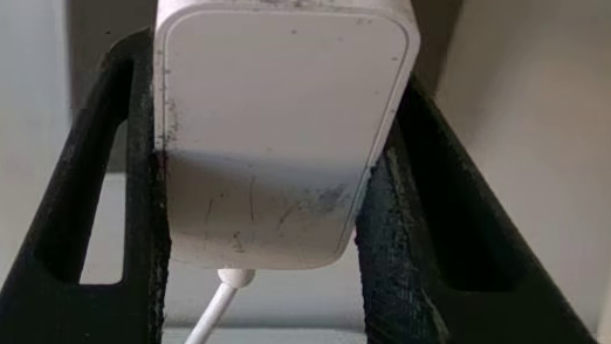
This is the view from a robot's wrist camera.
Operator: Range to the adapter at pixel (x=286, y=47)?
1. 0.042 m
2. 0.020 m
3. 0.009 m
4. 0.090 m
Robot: 4
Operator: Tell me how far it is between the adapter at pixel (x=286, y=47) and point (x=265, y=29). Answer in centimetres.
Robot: 0.4 cm
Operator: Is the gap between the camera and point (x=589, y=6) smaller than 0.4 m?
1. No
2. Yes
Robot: 2
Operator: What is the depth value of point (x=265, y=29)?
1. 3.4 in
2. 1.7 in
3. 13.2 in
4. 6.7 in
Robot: 1
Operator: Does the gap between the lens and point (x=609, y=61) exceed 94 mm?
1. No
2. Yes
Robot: 2
